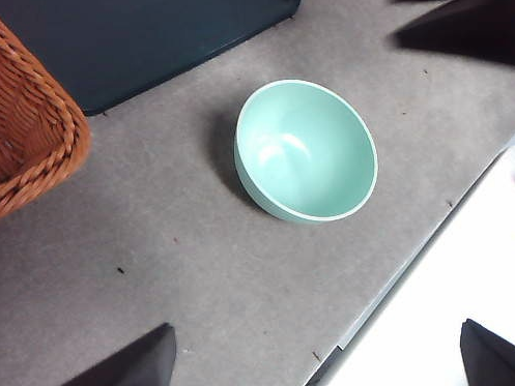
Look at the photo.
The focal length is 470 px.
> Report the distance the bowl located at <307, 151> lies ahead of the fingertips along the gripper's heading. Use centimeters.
The bowl located at <307, 151>: 31.7 centimeters.
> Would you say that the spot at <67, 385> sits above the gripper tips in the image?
No.
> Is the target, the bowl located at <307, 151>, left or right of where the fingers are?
Left!
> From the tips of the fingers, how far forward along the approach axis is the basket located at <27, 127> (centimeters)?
The basket located at <27, 127> is 19.7 centimeters ahead.
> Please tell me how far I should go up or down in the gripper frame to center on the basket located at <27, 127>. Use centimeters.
It's 2.1 centimeters up.
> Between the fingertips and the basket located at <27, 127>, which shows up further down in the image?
In the image, the fingertips appear further down.
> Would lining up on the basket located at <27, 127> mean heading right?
No.
